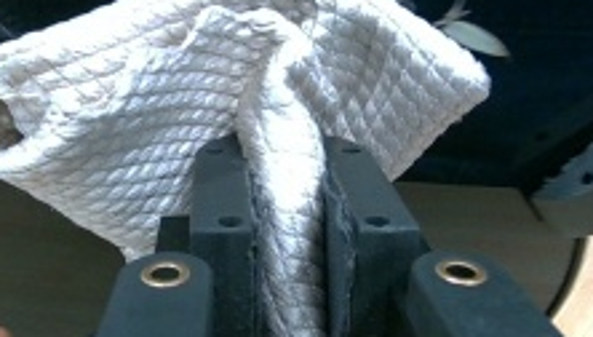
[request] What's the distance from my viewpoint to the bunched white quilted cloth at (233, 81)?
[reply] 106 millimeters.
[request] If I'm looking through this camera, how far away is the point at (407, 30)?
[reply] 107 millimeters.
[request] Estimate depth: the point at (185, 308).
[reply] 65 millimeters.
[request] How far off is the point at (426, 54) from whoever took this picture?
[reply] 107 millimeters.
